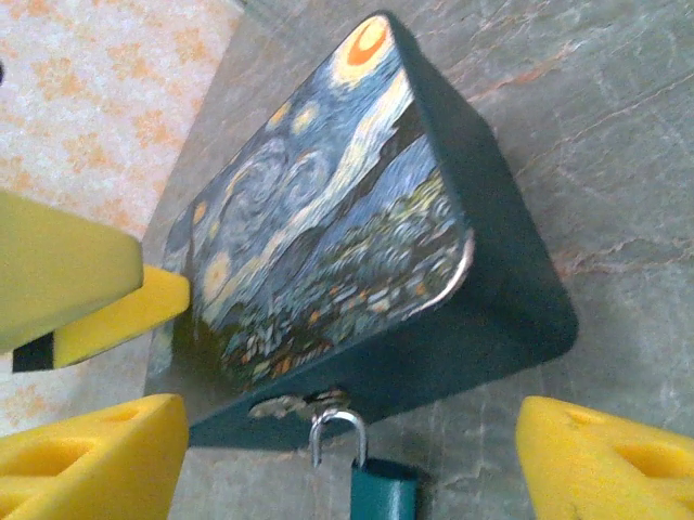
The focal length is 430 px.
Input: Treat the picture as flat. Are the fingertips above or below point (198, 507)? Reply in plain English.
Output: In the picture, the fingertips are above point (198, 507).
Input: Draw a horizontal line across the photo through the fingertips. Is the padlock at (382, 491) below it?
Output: Yes.
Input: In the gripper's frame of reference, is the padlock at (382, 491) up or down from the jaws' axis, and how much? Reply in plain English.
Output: The gripper should go 0.070 metres down.
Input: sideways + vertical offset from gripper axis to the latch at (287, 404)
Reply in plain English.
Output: You'd move 0.021 metres left and 0.032 metres down.
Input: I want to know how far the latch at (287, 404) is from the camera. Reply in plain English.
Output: Its depth is about 0.138 metres.
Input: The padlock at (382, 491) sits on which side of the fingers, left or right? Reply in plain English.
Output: The answer is right.
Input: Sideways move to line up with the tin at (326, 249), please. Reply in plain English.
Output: Roughly 0.008 metres left.
